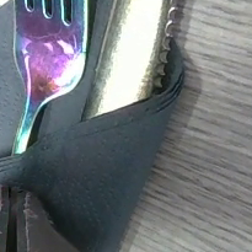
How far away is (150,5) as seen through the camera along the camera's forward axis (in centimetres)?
11.1

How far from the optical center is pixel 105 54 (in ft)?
0.387

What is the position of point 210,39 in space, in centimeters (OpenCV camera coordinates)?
(1.8, -1.9, 11.3)

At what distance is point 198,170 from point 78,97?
0.035 m

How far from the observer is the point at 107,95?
12.0cm

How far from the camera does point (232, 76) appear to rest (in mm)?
113

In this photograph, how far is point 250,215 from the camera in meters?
0.122

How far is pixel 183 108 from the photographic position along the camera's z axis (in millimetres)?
121

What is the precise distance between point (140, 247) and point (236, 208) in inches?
1.23

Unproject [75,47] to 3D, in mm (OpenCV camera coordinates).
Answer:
(-13, -19, 120)

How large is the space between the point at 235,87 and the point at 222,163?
0.019 meters

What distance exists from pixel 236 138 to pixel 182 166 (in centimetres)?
1.6

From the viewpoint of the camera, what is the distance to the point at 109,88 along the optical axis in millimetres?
119

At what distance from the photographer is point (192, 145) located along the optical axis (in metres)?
0.123

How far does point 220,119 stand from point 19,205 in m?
0.055

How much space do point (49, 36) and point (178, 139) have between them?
41mm

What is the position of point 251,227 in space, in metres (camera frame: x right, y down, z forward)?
(0.029, 0.025, 0.122)

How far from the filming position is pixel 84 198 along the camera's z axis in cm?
12.9
